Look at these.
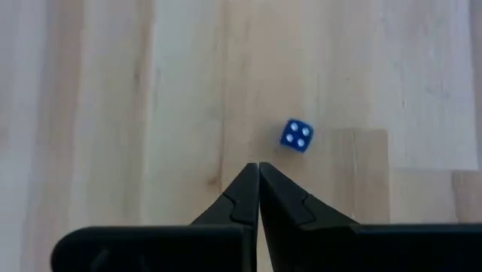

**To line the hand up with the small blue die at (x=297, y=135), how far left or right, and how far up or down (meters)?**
The end effector points straight at the small blue die at (x=297, y=135) after shifting 0.019 meters right and 0.012 meters up.

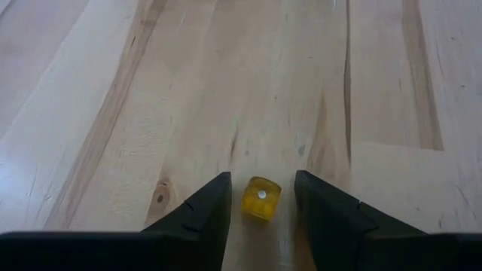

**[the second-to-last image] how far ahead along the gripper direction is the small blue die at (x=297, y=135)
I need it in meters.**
The approach depth from the fingertips to the small blue die at (x=297, y=135) is about 0.020 meters.

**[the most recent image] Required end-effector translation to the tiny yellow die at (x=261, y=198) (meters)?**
For the jaws to reach the tiny yellow die at (x=261, y=198), they need to travel 0.003 meters left, 0.001 meters down and 0.014 meters back.

